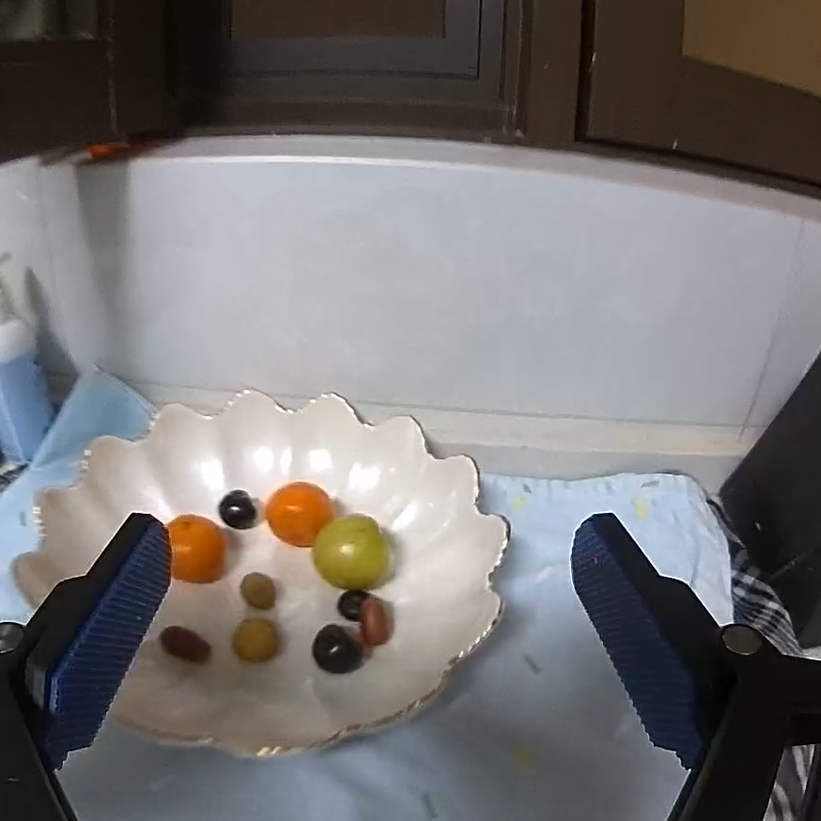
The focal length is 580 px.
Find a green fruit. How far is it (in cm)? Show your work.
Pixel: (350, 553)
Endpoints: (313, 552), (390, 552)
Apparent span = 390 − 313 = 77 px
Actual span ≈ 4.6 cm
Distance = focal length × actual span / apparent span = 580 × 4.6 / 77 = 34.6 cm
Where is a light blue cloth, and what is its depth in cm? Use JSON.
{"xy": [517, 803], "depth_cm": 21.5}
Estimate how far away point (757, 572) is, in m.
0.33
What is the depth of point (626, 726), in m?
0.25
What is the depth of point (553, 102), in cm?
39.1
